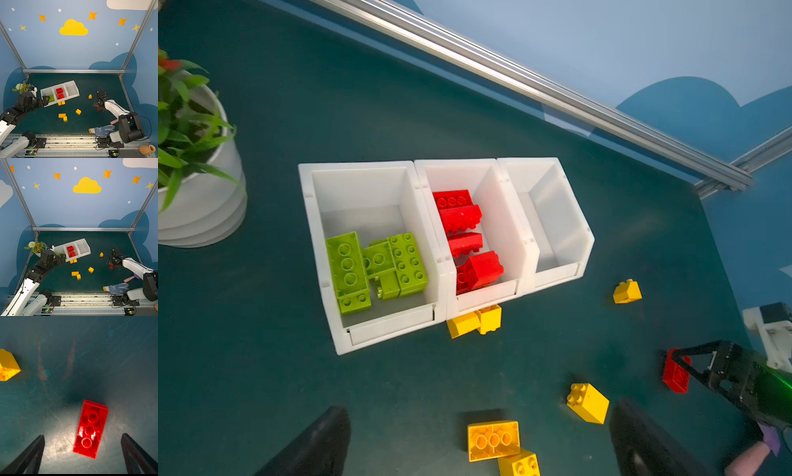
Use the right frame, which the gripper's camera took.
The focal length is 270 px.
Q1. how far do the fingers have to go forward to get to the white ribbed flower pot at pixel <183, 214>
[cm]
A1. Approximately 14.9 cm

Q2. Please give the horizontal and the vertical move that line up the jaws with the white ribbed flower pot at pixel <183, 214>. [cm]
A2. Left by 23.3 cm; up by 2.3 cm

